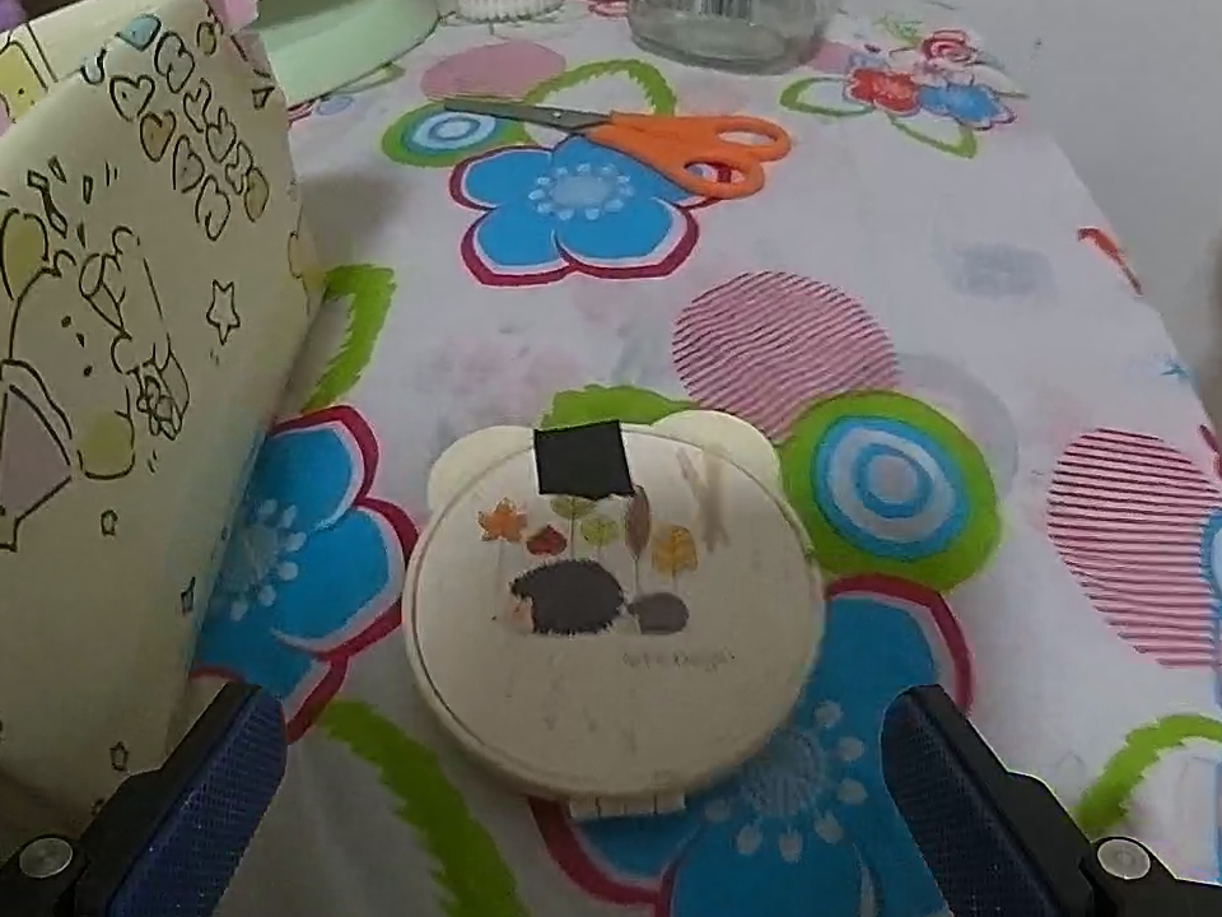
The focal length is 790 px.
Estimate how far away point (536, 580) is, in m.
0.138
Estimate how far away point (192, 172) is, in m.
0.131
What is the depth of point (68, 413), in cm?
10.0
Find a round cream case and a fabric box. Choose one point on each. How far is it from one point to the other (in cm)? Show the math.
Round cream case: pixel (609, 609), depth ~ 13.3 cm
Fabric box: pixel (15, 419), depth ~ 8.8 cm
Gap across the image ~ 8.9 cm
Depth gap = 13.3 - 8.8 = 4.5 cm
Total distance = sqrt(gap across the image**2 + depth gap**2) = sqrt(8.9**2 + 4.5**2) = 10.0 cm
